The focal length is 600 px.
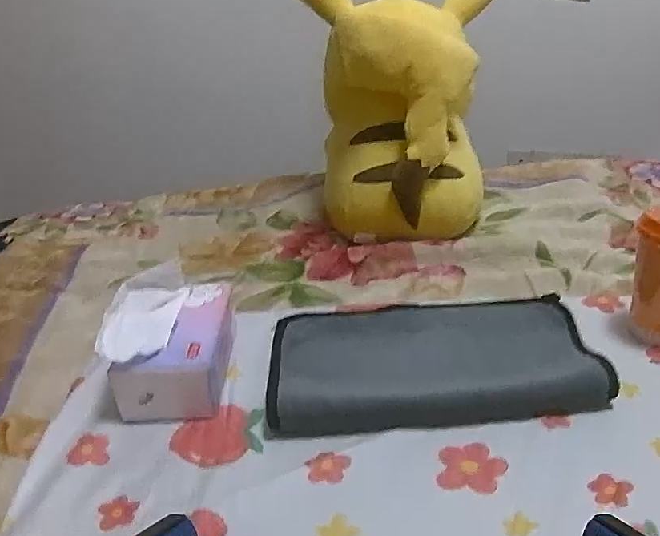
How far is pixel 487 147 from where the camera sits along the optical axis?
6.112 ft

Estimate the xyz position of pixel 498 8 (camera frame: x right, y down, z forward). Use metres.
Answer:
(0.485, -0.819, 1.665)

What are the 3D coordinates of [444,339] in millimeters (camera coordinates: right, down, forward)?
(110, 68, 567)

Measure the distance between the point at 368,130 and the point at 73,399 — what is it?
1.751 ft

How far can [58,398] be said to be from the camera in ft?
1.83

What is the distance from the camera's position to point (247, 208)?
1.04 metres

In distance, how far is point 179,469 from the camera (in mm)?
435

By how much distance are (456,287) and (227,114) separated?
1.25 m

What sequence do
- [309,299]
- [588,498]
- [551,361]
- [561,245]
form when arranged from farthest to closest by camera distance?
[561,245]
[309,299]
[551,361]
[588,498]

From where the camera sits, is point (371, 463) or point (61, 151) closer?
point (371, 463)

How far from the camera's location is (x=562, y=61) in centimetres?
173.5

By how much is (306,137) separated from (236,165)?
0.23 m

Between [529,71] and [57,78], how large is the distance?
1468mm

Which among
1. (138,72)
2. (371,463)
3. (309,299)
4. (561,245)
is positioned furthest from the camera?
(138,72)

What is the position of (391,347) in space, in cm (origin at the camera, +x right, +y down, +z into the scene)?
(5.8, 7.5, 55.9)

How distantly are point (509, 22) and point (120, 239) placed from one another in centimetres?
135.6

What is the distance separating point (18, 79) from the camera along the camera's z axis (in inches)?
65.99

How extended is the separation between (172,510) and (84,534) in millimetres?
70

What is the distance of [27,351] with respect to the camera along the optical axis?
63.3 cm

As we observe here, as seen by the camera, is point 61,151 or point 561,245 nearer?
point 561,245

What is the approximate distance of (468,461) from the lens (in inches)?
16.65

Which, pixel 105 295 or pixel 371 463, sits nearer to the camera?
pixel 371 463

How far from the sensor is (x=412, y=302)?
696 mm
